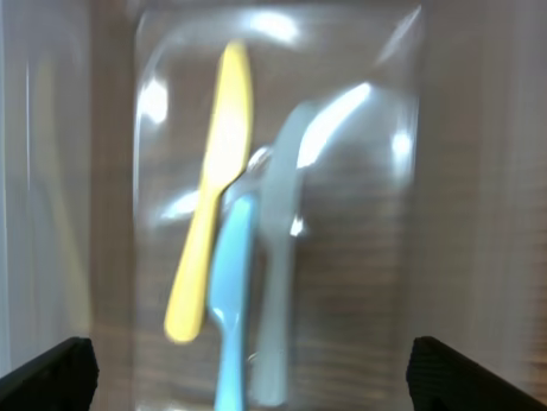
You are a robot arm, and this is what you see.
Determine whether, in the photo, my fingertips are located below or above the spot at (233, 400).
above
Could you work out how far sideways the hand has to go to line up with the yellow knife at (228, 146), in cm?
left 1.1
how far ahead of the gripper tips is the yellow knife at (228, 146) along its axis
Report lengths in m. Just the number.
0.141
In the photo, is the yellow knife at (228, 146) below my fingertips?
no
